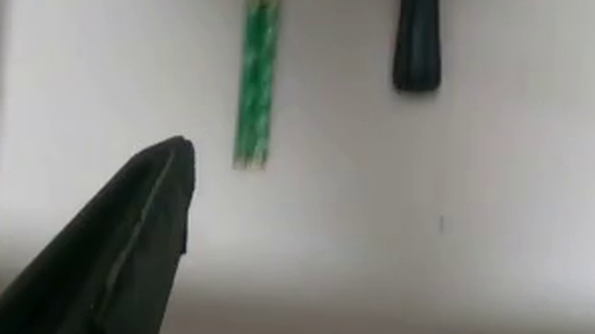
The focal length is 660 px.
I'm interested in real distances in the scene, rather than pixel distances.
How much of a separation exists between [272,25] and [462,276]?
0.154m

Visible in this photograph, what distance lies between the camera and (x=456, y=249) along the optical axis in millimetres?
325

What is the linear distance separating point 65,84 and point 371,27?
145mm

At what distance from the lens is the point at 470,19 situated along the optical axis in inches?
12.17

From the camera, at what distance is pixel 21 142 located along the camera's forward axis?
330 mm

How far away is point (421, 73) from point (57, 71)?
0.554 ft

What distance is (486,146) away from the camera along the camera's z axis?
321 mm

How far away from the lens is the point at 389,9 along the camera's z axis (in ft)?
1.038

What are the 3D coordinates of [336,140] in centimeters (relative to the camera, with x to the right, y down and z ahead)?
(2.0, -1.3, 32.8)

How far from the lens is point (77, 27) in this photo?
32.6 cm

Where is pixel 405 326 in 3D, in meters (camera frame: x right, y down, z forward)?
(0.055, 0.081, 0.330)

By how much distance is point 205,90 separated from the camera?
330 millimetres

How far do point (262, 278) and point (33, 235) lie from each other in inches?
4.30

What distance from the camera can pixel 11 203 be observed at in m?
0.334

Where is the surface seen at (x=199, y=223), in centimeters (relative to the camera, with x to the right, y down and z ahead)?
(-4.6, 2.8, 33.3)

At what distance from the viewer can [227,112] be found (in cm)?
32.9

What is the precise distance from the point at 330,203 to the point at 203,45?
0.319ft

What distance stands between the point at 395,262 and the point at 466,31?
11.8 cm
